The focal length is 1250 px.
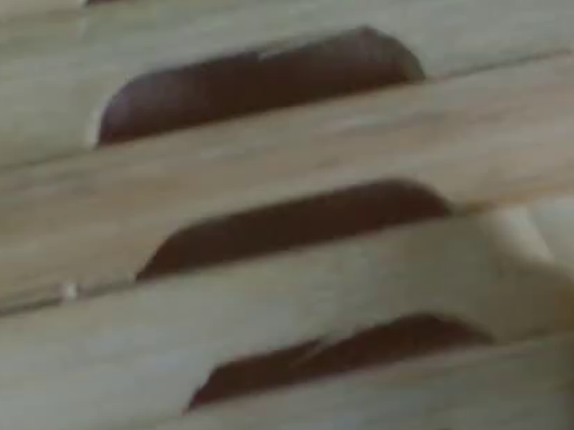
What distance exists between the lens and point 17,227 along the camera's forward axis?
123 millimetres

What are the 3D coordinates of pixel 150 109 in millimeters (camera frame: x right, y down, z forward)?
(-14, -11, 125)

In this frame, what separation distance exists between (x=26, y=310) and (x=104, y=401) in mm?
12

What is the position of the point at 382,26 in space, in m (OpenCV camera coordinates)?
(0.010, -0.019, 0.127)

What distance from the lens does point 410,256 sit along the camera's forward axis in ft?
0.423

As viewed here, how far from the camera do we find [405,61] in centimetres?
12.8

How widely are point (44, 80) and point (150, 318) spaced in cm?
2.6

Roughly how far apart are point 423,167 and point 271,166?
1.6cm

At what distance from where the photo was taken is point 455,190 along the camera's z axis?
0.129 metres

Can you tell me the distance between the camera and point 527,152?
5.11 inches

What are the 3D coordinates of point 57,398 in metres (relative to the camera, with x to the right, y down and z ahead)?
(-0.023, 0.018, 0.124)

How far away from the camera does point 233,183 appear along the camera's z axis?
126 mm

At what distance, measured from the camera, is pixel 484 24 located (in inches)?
5.07

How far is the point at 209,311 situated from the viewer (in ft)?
0.413

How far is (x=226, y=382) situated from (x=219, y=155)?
2.3 cm

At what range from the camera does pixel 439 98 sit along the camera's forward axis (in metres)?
0.129

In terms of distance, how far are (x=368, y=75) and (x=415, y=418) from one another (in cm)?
3.6
